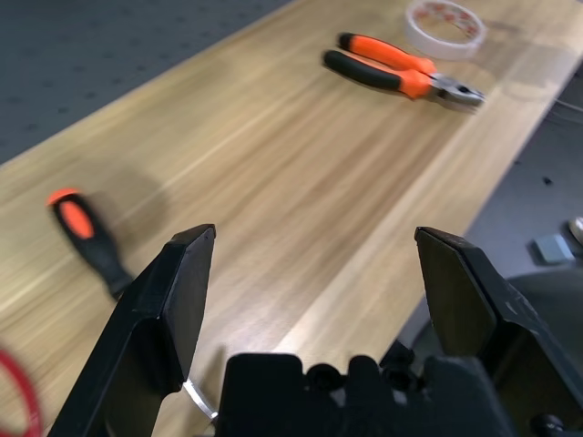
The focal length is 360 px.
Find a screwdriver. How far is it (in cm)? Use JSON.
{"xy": [86, 238], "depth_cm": 21.3}
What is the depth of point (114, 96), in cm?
29.6
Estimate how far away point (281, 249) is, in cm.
24.4
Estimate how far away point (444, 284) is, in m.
0.102
